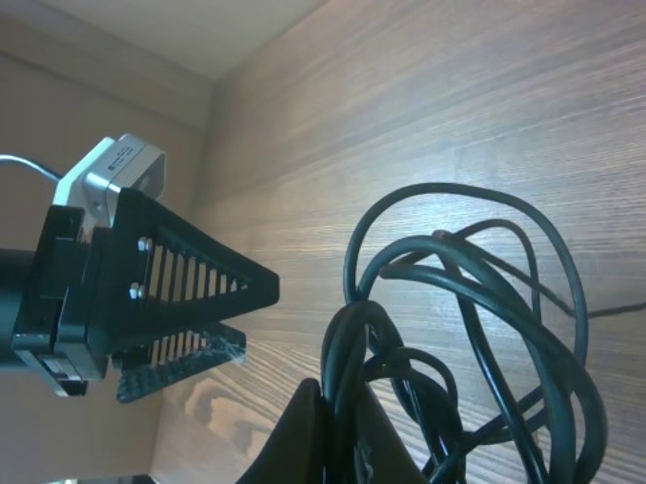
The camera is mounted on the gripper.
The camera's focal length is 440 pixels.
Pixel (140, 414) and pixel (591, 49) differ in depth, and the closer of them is pixel (591, 49).
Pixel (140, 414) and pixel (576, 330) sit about 76.9 centimeters from each other.
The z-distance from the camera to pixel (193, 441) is 70.4 centimeters.
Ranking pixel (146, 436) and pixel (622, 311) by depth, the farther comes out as pixel (146, 436).
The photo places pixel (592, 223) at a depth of 30.1 centimeters.
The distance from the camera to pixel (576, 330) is 29.5 centimeters.
